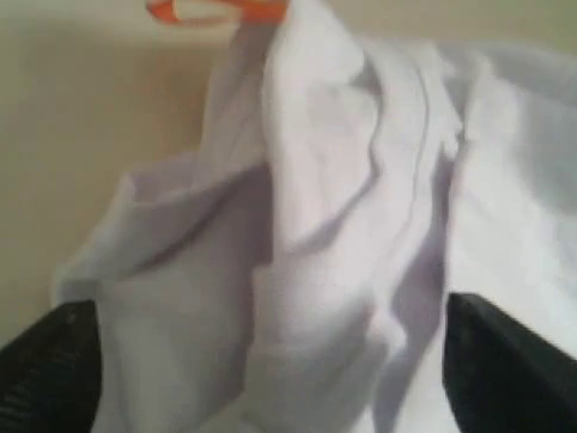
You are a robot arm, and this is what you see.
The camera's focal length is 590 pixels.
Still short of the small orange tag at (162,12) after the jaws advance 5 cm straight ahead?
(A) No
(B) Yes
(B) Yes
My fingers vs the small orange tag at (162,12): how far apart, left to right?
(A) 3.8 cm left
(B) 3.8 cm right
(A) 3.8 cm left
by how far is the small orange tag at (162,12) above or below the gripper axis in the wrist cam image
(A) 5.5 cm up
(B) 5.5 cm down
(A) 5.5 cm up
